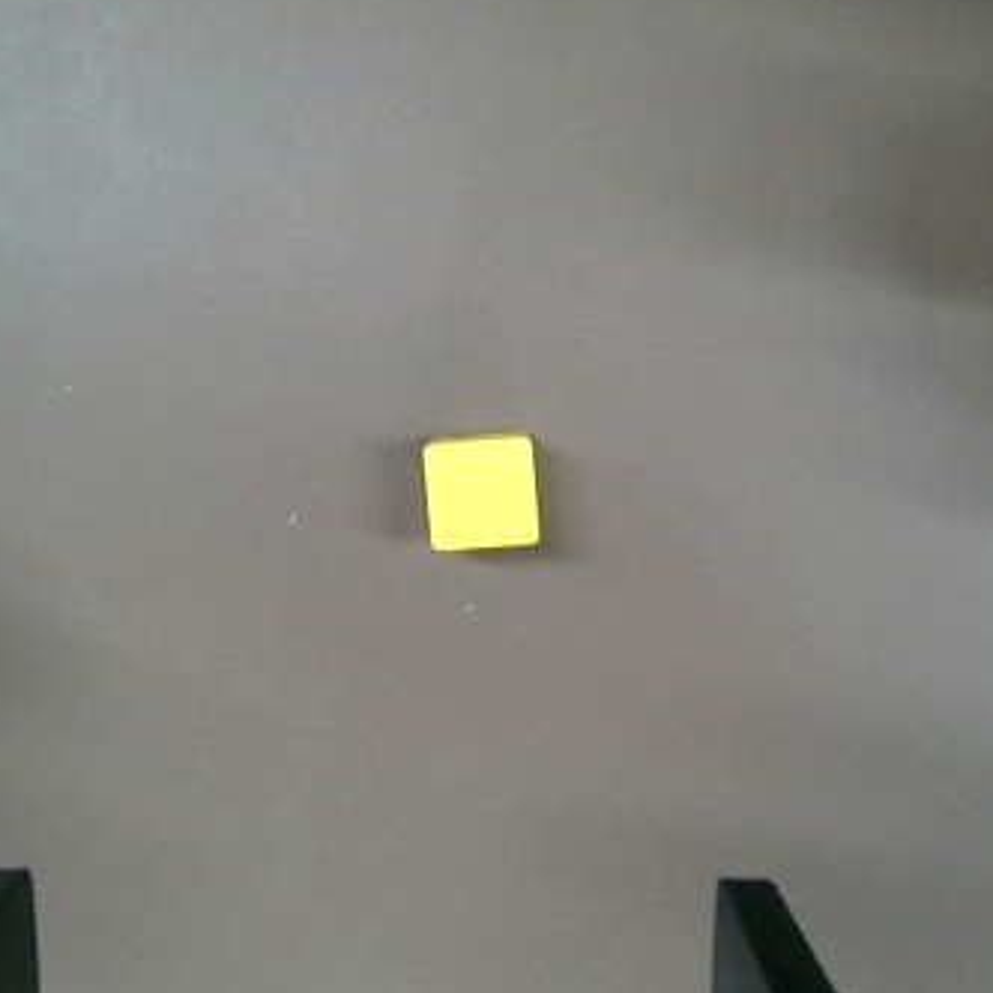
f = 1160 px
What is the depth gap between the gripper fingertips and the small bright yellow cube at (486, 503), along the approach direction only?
36.8 cm
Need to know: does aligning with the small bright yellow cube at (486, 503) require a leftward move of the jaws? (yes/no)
No
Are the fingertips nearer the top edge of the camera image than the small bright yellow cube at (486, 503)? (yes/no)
No
